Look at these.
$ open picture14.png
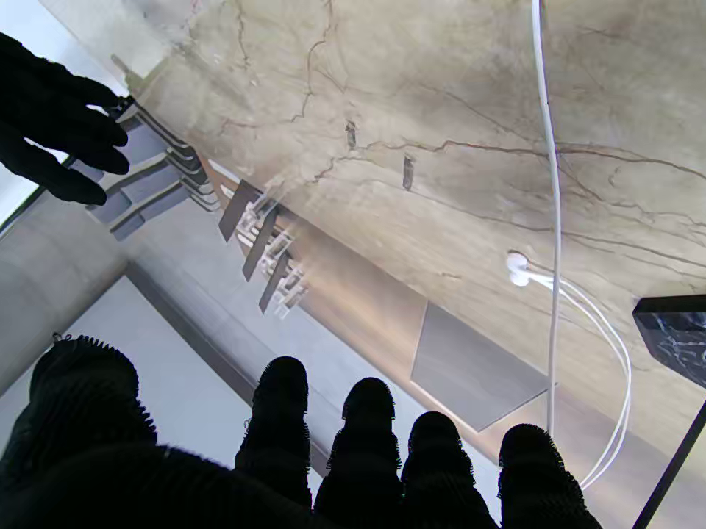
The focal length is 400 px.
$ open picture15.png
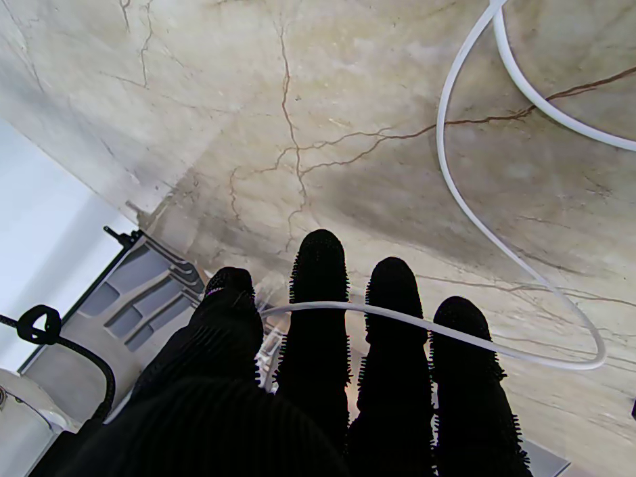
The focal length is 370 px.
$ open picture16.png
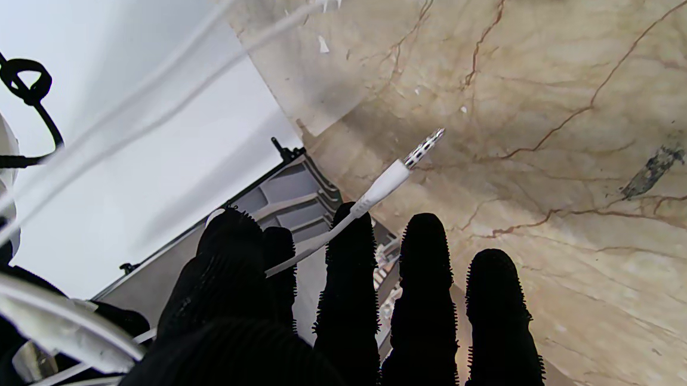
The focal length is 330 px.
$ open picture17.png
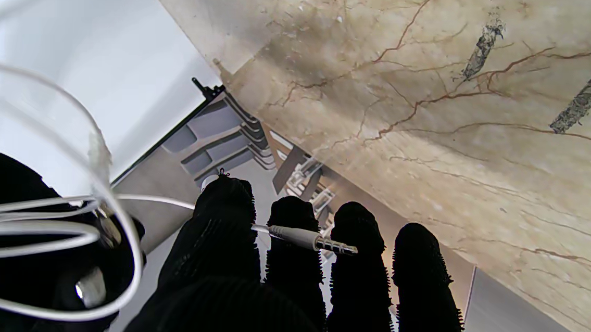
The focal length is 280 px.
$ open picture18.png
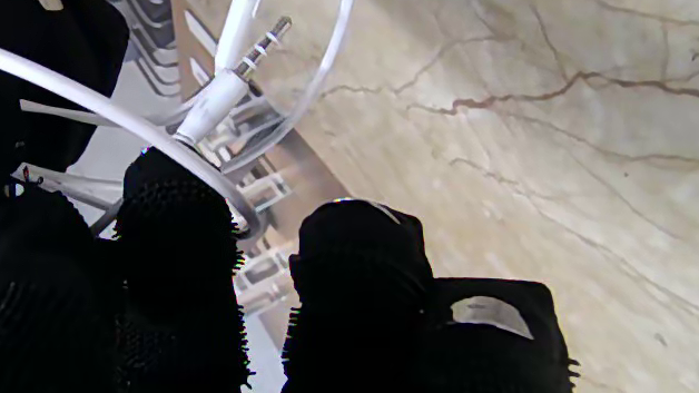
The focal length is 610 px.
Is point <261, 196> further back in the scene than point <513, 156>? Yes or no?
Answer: Yes
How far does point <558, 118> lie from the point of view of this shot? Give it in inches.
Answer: 11.0 inches
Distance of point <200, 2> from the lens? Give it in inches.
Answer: 27.2 inches
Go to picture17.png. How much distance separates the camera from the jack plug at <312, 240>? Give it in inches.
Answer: 4.3 inches
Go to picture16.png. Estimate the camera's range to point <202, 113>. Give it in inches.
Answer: 56.1 inches
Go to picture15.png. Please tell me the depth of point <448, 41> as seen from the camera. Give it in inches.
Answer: 4.3 inches
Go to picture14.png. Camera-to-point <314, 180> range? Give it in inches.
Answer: 18.9 inches
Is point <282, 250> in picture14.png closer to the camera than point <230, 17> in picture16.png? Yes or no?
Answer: No
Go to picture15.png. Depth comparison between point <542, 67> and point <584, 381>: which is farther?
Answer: Point <584, 381>
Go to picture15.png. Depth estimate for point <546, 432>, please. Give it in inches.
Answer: 15.5 inches
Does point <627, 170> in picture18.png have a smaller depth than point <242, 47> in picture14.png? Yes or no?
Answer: Yes
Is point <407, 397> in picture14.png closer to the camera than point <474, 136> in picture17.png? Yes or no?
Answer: No
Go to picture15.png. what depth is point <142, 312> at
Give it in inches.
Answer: 38.9 inches
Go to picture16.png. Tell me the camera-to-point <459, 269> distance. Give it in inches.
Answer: 18.3 inches
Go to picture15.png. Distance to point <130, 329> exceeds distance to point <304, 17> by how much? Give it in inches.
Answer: 32.7 inches
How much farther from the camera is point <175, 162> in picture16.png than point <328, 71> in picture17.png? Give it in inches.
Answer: 45.1 inches
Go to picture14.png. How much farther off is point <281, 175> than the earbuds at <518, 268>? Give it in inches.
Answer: 11.3 inches
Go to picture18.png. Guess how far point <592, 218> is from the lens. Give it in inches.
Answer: 11.6 inches
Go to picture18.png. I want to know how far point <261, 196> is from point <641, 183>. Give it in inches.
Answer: 16.1 inches
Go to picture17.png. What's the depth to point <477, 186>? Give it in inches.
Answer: 9.9 inches
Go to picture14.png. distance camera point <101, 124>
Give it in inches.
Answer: 12.6 inches
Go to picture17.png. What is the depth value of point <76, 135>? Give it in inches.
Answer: 53.1 inches
